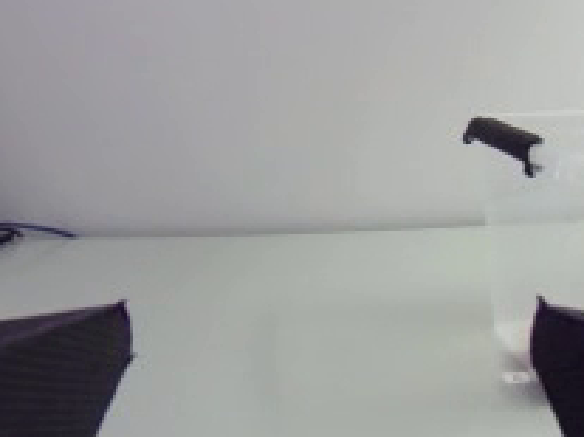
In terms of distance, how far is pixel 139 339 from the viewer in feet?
1.77

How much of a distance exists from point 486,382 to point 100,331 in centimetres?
39.7

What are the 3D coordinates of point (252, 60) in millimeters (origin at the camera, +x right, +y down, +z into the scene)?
(-49, -190, 755)

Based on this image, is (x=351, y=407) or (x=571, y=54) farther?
(x=571, y=54)

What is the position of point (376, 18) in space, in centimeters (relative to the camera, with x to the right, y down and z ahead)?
(10.1, -23.9, 73.4)

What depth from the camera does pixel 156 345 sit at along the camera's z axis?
1.735ft

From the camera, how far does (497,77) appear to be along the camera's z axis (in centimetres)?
75.1

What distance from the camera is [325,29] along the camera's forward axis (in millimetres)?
741

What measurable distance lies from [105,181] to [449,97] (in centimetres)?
45.2

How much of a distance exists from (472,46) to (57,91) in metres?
0.53

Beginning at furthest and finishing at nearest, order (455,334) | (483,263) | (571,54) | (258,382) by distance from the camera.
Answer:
1. (571,54)
2. (483,263)
3. (455,334)
4. (258,382)

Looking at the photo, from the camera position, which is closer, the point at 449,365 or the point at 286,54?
the point at 449,365

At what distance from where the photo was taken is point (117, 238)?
813mm

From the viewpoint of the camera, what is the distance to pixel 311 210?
2.663ft

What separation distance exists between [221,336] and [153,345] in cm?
5.8

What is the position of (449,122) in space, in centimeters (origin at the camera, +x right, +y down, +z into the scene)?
(19.6, -11.8, 77.2)

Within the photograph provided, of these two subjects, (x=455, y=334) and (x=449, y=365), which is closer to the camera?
(x=449, y=365)

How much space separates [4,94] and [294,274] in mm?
455

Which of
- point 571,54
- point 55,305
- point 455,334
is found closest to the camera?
point 455,334

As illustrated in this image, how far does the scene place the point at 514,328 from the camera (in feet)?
1.50

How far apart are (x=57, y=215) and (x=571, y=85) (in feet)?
2.29

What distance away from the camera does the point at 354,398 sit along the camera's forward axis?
1.432ft

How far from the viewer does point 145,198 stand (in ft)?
2.67
